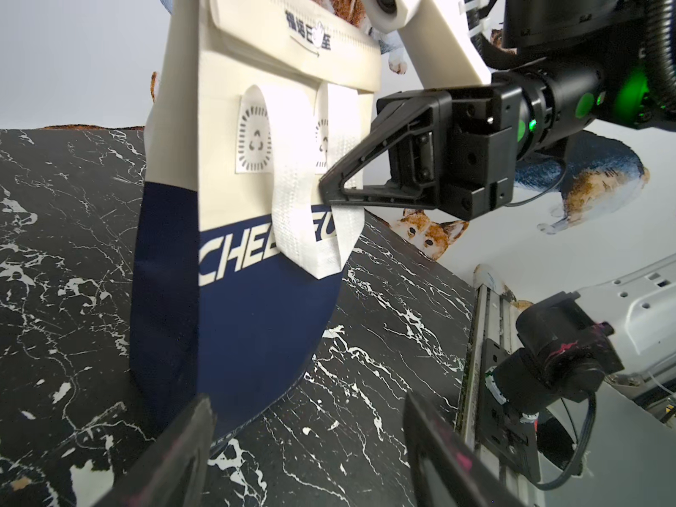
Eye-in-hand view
What is the distance between point 190,29 and the bag @ 247,264, measured point to point (cm)? A rough figure will do. Reply in plain English.
Just about 9cm.

What's the camera's distance to the bag @ 247,264 (cm)? A rough figure will do. Reply in plain English.
Somewhere near 14cm.

Estimate depth: point 190,29. (in cm) A rough figure will do. Reply in plain English.
Around 10cm.

Can you tell me whether point 149,380 or point 531,187 is closer to the camera? Reply in plain English.
Point 149,380, by the look of it.

the camera and point 90,437 more than 10cm apart? Reply YES or NO.
YES

Give me the range from the camera to point 442,115. (in cm) A rough figure will do. Reply in plain English.
Looks like 16cm.

